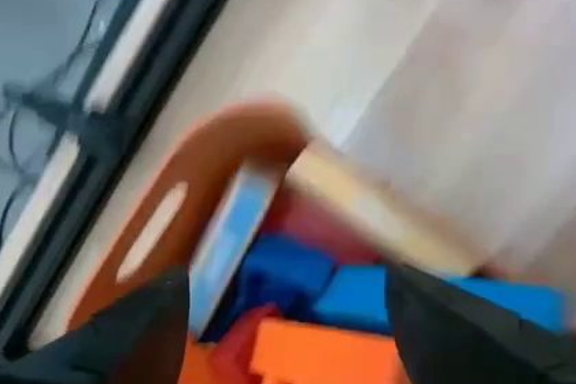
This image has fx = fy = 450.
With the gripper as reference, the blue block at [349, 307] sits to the right.
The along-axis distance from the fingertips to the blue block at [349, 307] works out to 0.042m.
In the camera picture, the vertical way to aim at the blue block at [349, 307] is down.
